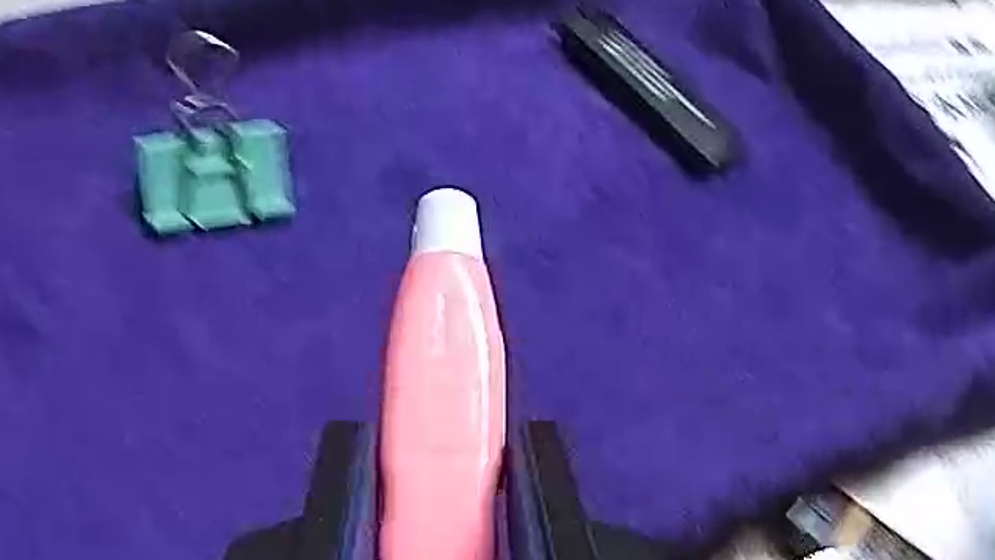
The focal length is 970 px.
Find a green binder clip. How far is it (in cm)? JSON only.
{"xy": [213, 173], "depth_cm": 27.1}
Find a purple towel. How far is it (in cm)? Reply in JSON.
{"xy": [57, 407], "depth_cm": 23.1}
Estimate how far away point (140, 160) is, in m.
0.267
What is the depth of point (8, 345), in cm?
23.8
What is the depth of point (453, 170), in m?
0.299
